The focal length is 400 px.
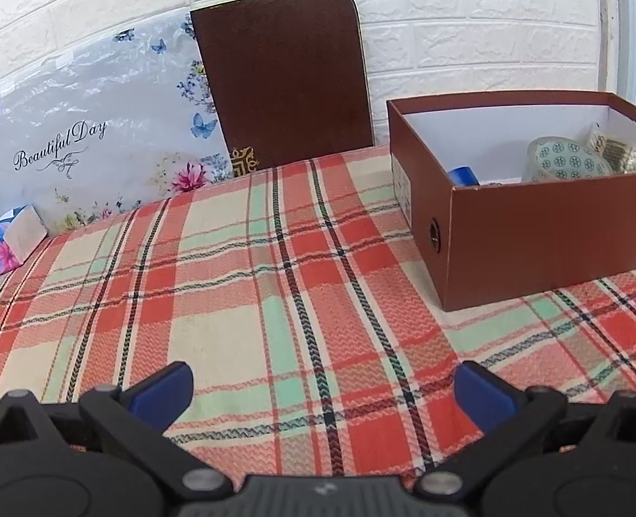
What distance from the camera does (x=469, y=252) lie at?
256mm

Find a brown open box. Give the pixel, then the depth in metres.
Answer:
(570,229), 0.246 metres

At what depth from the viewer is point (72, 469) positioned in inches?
2.12

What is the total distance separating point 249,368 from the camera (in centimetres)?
27.8

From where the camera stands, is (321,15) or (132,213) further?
(132,213)

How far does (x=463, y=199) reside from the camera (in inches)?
9.04

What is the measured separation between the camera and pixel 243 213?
0.457 metres

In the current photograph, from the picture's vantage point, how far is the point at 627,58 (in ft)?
1.703

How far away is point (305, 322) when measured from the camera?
30.7 cm

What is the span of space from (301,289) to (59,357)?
0.237 meters

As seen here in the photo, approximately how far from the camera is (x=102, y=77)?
1.476ft

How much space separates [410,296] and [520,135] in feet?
0.787

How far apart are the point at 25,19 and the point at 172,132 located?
1.015 ft

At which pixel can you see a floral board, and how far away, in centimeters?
(80, 132), 48.0 centimeters

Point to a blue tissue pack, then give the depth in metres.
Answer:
(4, 245), 0.444 metres

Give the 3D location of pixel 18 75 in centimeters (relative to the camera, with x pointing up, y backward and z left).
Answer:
(27.0, -42.1, 43.7)

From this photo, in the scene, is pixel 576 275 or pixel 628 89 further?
pixel 628 89

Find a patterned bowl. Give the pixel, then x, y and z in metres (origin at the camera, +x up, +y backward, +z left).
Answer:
(568, 162), at (0.100, -0.345, -0.254)

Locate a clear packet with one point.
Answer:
(622,151)

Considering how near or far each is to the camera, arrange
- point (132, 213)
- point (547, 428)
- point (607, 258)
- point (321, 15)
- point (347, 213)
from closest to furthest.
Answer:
point (547, 428) → point (607, 258) → point (347, 213) → point (321, 15) → point (132, 213)

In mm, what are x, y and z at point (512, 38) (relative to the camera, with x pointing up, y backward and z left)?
(360, -529, -315)

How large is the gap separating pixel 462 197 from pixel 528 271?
9.4 centimetres
